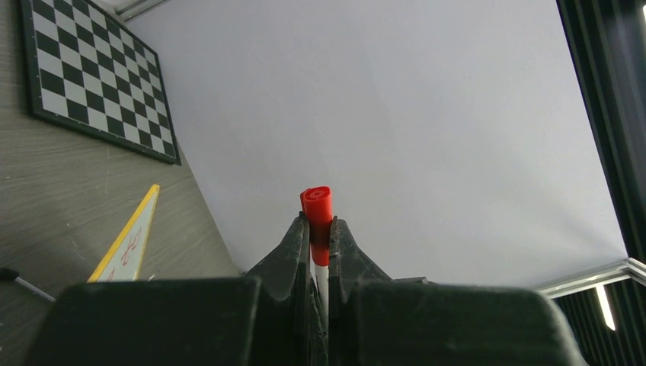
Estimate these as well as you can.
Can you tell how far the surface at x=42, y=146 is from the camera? 466 millimetres
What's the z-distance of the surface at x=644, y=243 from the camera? 2336 millimetres
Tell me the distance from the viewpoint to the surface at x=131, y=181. 609 millimetres
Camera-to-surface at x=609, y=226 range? 775 millimetres
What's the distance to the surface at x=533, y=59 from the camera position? 721 millimetres
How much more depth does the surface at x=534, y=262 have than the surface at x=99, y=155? 252 millimetres
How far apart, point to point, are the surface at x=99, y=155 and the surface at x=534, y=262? 974 millimetres
